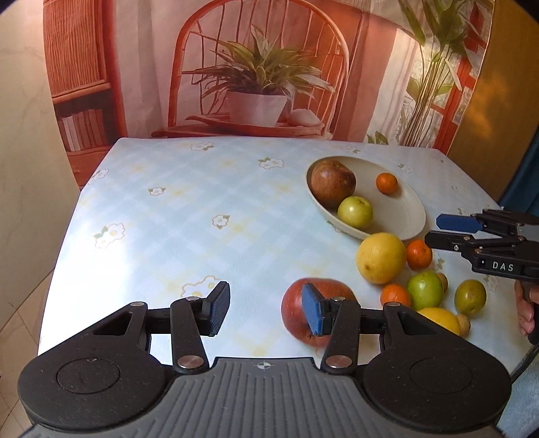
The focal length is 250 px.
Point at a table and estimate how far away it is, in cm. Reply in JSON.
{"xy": [189, 209], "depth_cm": 30.2}
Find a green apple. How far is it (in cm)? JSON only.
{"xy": [355, 211], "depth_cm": 27.3}
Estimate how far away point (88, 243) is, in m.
0.25
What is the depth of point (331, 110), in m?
0.54
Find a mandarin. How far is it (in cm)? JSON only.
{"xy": [418, 254], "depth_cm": 25.4}
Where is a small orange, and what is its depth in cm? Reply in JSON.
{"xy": [386, 183], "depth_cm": 35.0}
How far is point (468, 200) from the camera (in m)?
0.41
